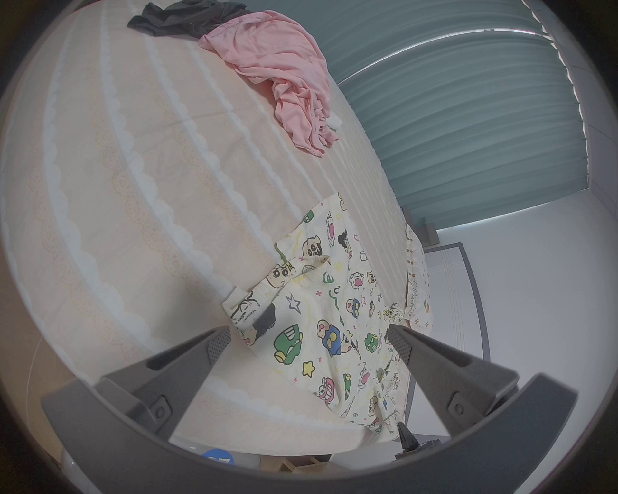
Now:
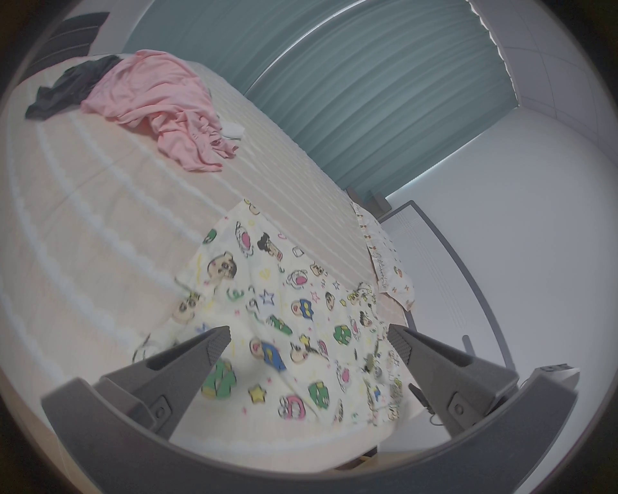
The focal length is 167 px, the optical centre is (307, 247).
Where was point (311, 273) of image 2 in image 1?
[366, 279]
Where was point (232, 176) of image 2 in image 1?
[328, 166]
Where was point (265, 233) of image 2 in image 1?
[345, 230]
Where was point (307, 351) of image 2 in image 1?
[351, 346]
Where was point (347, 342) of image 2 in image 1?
[372, 350]
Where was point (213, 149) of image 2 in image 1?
[318, 133]
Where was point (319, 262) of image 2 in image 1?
[374, 271]
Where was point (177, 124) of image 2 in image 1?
[298, 98]
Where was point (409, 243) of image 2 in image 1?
[443, 283]
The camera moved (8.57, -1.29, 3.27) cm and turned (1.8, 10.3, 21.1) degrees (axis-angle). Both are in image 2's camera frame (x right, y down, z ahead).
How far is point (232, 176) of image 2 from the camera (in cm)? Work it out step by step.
Same point in image 1: (328, 166)
Lens distortion: too large to triangulate
Estimated depth ~ 35.0 cm
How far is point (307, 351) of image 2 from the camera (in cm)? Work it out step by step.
Same point in image 1: (351, 346)
Lens distortion: too large to triangulate
Estimated depth ~ 22.7 cm
